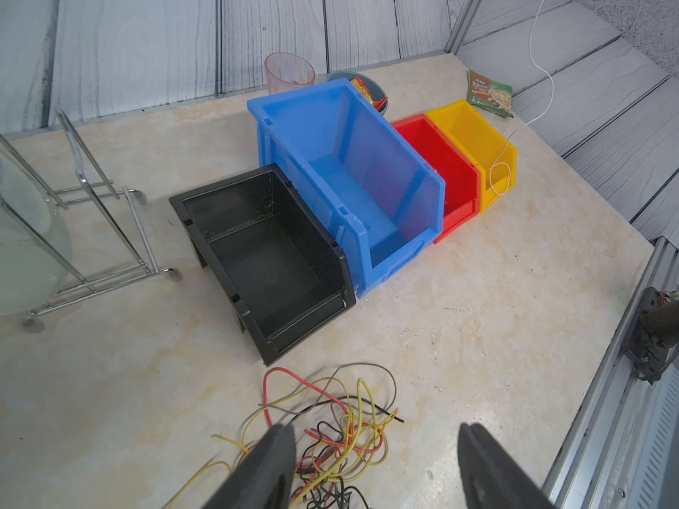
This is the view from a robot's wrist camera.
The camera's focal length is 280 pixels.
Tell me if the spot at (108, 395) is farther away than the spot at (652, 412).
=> No
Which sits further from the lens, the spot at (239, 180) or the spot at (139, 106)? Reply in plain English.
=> Ranking the spot at (139, 106) and the spot at (239, 180) by depth, the farther comes out as the spot at (139, 106).
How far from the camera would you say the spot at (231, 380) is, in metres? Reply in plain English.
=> The estimated depth of the spot at (231, 380) from the camera is 0.301m.
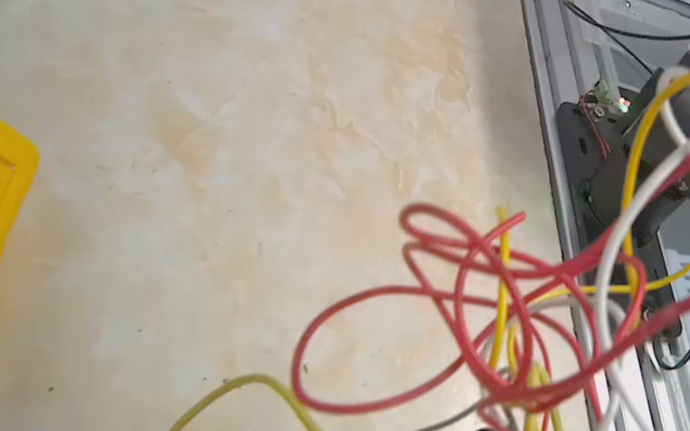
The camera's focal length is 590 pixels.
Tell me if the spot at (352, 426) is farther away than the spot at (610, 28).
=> No
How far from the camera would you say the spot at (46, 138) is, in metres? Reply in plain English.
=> The estimated depth of the spot at (46, 138) from the camera is 0.374m.
